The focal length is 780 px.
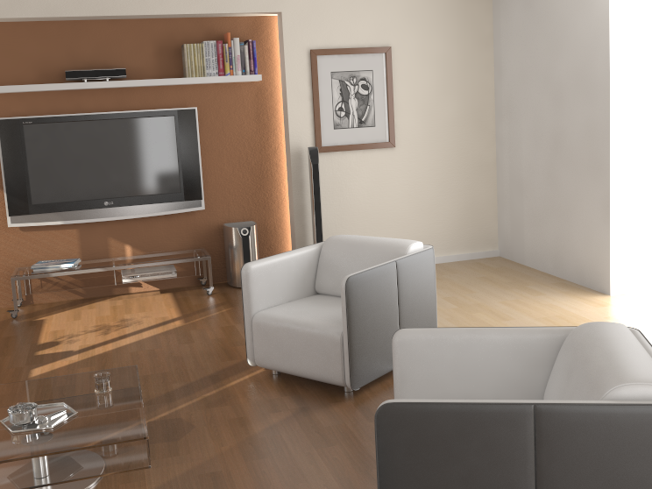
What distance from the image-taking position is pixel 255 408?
4045 millimetres

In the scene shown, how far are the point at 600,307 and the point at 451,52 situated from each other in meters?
2.73

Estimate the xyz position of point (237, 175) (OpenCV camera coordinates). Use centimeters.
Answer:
(-78, -61, 684)

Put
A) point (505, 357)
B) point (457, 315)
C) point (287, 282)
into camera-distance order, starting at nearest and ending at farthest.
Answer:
1. point (505, 357)
2. point (287, 282)
3. point (457, 315)

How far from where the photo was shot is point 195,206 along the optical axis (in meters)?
6.70

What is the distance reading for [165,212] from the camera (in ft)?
21.8

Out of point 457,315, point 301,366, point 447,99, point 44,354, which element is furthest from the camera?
point 447,99

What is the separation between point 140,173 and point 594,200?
3.65 m

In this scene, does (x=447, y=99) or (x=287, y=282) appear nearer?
(x=287, y=282)

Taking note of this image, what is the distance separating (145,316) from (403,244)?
2.36 metres

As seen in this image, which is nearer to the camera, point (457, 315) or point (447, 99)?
point (457, 315)

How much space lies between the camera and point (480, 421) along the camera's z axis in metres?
2.28

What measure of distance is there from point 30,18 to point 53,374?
2927 millimetres

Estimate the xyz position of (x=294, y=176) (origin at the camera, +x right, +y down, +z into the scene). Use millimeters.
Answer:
(-270, -590, 6727)

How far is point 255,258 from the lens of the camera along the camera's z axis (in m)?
6.67

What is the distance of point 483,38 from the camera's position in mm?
7012

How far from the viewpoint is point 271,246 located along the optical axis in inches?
277

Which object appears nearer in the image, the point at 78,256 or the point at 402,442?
the point at 402,442

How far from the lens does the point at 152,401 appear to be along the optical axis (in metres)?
4.22

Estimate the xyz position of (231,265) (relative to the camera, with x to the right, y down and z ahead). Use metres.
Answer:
(-0.81, 0.18, 6.69)

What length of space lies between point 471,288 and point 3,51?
165 inches

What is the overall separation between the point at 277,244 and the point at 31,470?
411cm

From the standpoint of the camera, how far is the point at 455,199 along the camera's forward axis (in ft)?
23.6
